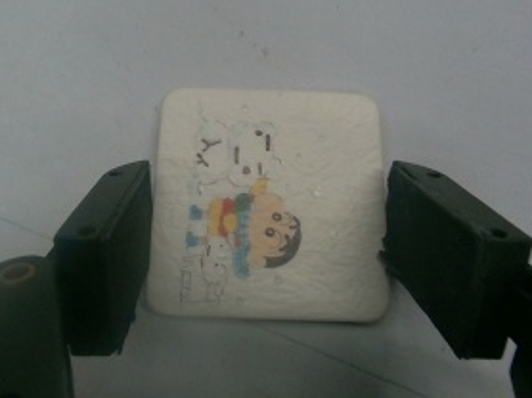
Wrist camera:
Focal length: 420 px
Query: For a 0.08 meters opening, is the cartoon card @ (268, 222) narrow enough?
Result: yes
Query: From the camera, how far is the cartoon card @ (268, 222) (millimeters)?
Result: 88 millimeters
